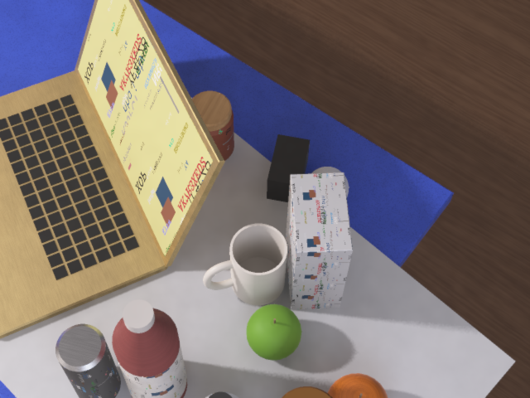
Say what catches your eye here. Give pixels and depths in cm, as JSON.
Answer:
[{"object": "laptop", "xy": [98, 172], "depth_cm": 117.7}, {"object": "bottle", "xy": [149, 352], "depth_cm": 88.5}]

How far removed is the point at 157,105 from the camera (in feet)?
3.481

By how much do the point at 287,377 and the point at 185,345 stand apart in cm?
13.1

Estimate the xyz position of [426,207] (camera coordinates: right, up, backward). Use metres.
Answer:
(0.216, -0.012, -1.175)

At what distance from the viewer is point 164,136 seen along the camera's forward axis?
3.473 ft

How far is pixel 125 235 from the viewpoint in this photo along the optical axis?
1131 mm

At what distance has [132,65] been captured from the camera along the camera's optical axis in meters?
1.101

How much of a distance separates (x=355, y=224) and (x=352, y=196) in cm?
4.3

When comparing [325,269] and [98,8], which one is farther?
[98,8]

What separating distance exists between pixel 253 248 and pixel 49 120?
34.9 centimetres

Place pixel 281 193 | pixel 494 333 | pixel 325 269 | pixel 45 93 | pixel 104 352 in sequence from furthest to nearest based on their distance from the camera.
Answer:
pixel 494 333 → pixel 45 93 → pixel 281 193 → pixel 325 269 → pixel 104 352

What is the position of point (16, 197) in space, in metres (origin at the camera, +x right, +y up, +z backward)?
(-0.326, 0.002, -1.157)

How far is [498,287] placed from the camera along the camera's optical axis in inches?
79.46

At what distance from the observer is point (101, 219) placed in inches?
44.95

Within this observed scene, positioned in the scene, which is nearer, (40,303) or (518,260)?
(40,303)

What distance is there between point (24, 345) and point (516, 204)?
1398 millimetres

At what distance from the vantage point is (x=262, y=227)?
3.468 ft

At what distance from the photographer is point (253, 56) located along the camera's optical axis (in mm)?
2337
